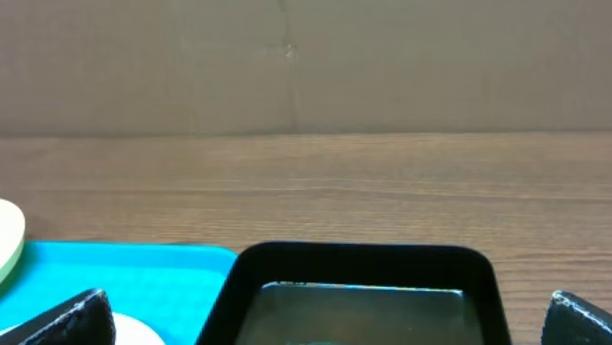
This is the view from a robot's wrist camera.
Give the depth of the point at (161, 184) relative to the camera.
Answer:
55.5 cm
Could you figure out which of the point at (344, 173) and the point at (28, 39) is farther away?
Answer:
The point at (28, 39)
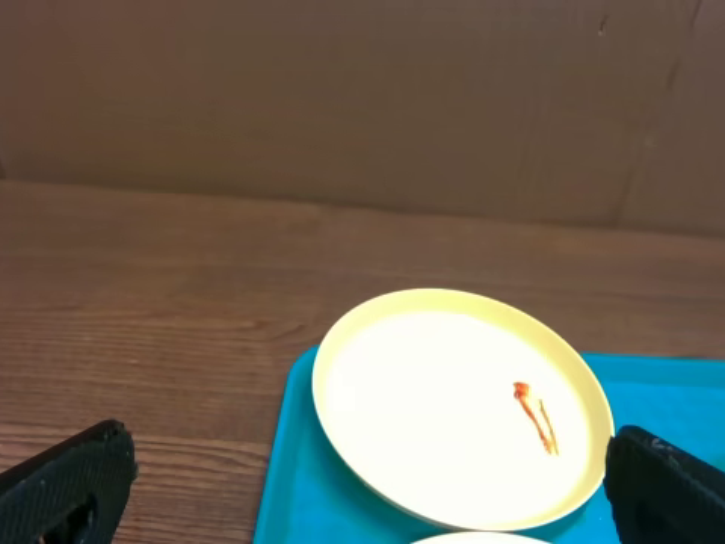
Give the depth of the point at (175, 407) relative to the camera.
Answer:
31.8 cm
Could you figure out which of the point at (218, 500) and the point at (46, 289) is farther away?
Answer:
The point at (46, 289)
